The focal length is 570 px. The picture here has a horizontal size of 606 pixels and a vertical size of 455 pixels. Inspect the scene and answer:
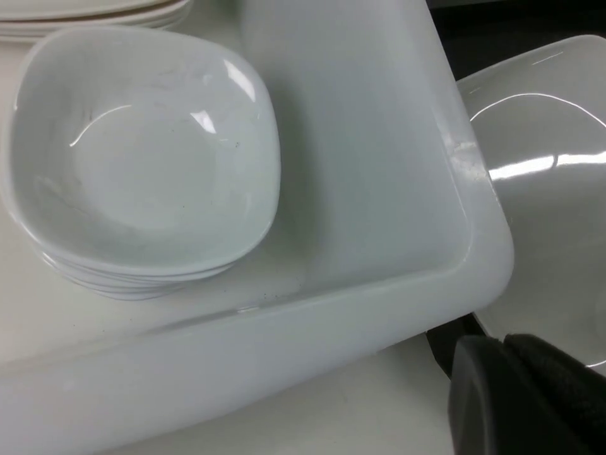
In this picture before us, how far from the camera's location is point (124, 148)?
277 millimetres

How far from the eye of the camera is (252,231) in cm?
26.2

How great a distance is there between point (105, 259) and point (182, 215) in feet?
0.16

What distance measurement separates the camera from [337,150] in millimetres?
303

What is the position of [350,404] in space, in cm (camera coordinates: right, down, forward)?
(2.7, 10.3, 33.3)

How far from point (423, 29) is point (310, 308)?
0.13 meters

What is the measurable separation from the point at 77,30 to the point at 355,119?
137 mm

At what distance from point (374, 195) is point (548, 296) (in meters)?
0.19

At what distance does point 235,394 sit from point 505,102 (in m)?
0.34

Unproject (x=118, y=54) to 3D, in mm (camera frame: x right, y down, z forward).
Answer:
(-89, -83, 273)

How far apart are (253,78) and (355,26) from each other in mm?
55

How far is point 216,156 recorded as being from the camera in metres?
0.29

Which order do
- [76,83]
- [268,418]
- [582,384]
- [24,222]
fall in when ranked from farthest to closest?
[268,418]
[76,83]
[24,222]
[582,384]

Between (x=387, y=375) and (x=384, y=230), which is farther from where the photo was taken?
(x=387, y=375)

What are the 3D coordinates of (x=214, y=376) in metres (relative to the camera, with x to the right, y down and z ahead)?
(-0.028, 0.048, 0.181)

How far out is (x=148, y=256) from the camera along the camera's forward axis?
0.25 metres

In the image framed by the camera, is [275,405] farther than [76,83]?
Yes

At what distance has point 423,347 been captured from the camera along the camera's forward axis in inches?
14.07

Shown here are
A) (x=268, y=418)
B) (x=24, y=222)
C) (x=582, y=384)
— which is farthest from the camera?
(x=268, y=418)

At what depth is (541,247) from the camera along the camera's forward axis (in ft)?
1.35

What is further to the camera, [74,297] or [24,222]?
[74,297]

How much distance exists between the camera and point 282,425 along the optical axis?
31.8 cm

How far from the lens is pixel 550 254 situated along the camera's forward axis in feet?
1.35
